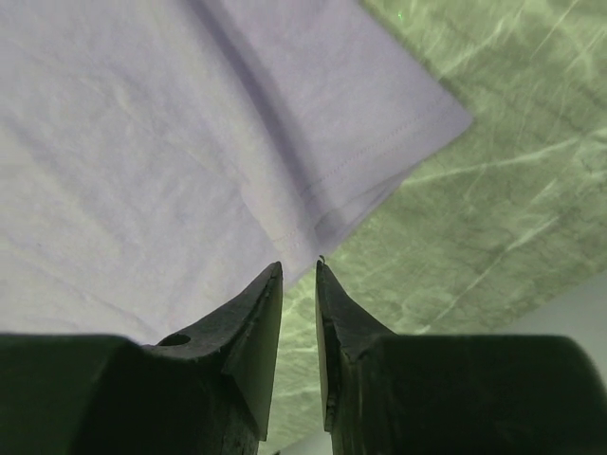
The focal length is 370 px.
Let me know the depth of the spot at pixel (116, 210). [centimeters] Approx. 21.8 centimetres
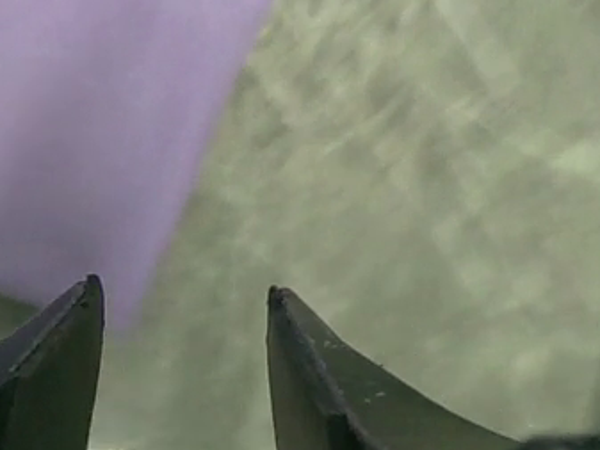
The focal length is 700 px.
Let me know the depth of the spot at pixel (367, 210). [centimeters] Approx. 29.6 centimetres
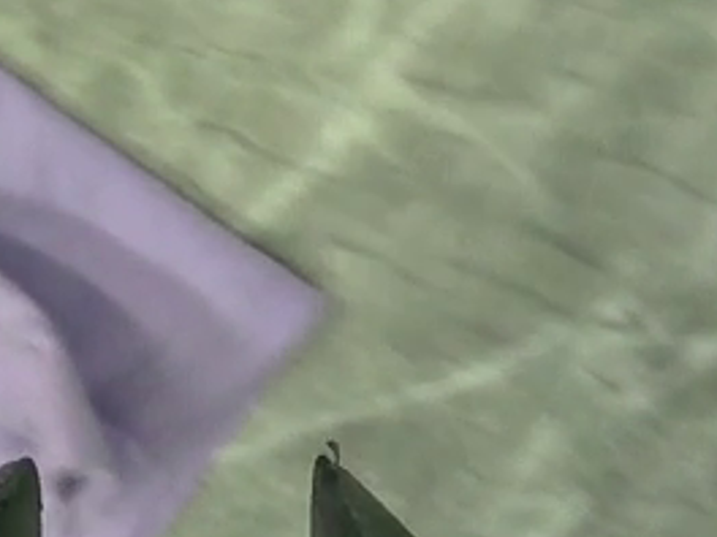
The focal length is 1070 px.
Let me know the depth of the spot at pixel (544, 128). [centimeters] Approx. 23.4 centimetres
